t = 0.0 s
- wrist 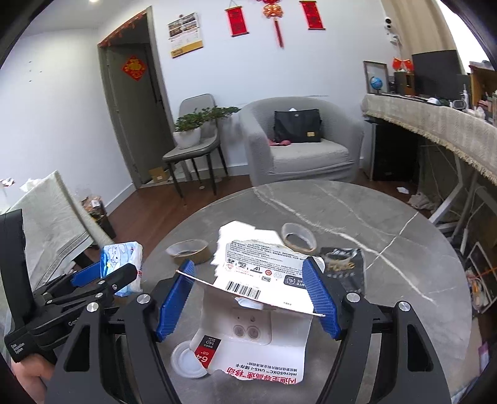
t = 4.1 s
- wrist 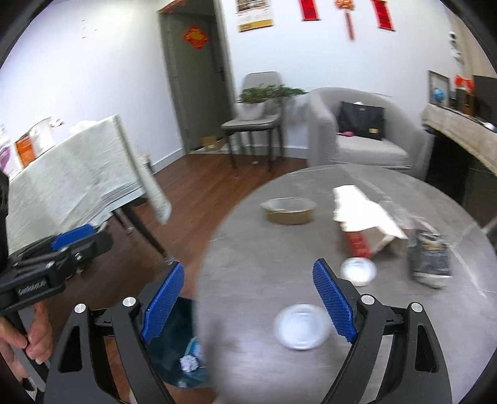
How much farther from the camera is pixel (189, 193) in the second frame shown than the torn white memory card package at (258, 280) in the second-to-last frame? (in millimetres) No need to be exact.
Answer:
1310
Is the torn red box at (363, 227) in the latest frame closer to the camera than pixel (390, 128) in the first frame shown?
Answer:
yes
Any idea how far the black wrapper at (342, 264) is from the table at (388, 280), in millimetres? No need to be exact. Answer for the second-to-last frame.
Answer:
69
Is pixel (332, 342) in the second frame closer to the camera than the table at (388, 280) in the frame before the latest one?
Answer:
yes
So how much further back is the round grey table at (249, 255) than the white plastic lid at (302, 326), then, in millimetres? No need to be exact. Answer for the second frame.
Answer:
79
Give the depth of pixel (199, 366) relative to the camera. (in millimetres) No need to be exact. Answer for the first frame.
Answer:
94
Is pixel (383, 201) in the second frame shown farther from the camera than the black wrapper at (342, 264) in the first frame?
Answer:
yes
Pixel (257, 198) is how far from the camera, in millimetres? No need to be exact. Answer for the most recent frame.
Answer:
299
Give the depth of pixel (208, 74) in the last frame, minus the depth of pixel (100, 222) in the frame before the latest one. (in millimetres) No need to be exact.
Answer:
887
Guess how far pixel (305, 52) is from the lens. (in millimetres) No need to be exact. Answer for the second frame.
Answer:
1087
